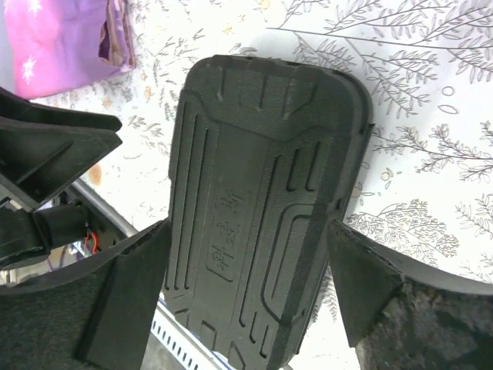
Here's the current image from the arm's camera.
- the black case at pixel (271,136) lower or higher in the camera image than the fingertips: higher
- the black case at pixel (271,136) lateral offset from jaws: right: 0.015 m
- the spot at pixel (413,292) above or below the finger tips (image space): below
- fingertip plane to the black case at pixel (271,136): 0.070 m
